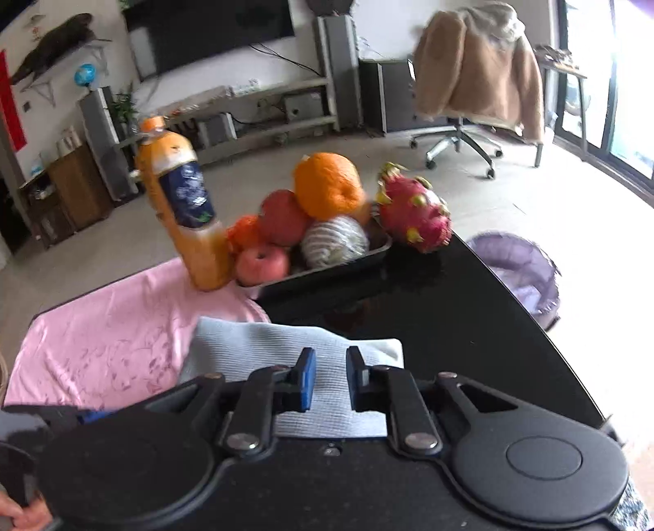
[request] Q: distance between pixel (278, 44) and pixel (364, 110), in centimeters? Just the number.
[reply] 84.4
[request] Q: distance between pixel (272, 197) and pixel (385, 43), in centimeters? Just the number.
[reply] 222.5
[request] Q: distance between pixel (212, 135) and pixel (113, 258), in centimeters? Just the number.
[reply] 108.5
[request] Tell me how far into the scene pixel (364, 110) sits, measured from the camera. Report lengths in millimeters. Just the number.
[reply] 2042
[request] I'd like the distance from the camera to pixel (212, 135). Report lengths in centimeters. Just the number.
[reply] 184.8
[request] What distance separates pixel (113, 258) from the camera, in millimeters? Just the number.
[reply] 1369
